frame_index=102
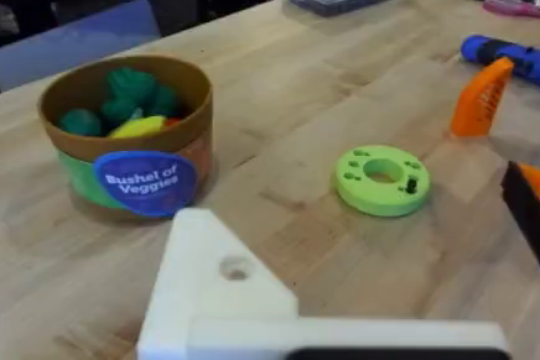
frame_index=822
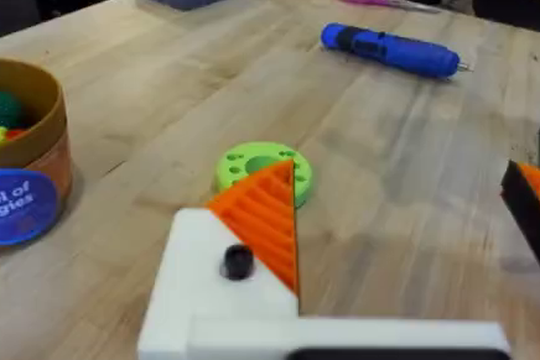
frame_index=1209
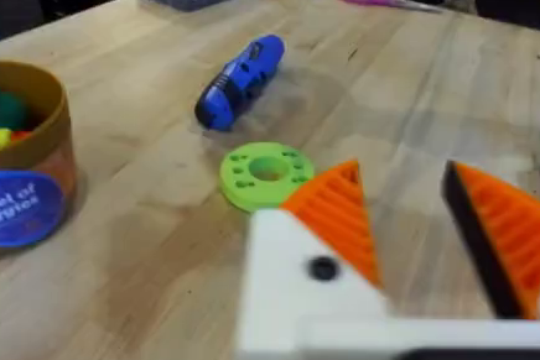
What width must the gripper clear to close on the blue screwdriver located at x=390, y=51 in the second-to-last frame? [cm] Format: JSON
{"estimate_cm": 4.4}
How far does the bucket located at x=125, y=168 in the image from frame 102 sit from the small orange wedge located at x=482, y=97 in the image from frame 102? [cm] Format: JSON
{"estimate_cm": 36.7}
